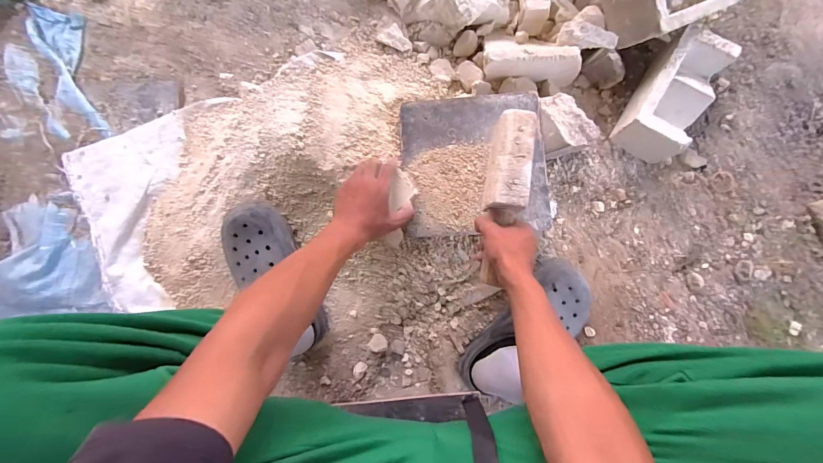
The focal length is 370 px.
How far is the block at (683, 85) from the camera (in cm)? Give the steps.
Edge pixels: (710, 31), (636, 158)
Actual span ≈ 26.4 cm
Span in the image = √((710 − 636)² + (158 − 31)²) = 147 px
Distance from the camera = focal length × actual span ÷ span in the image = 370 × 26.4 ÷ 147 = 66.4 cm
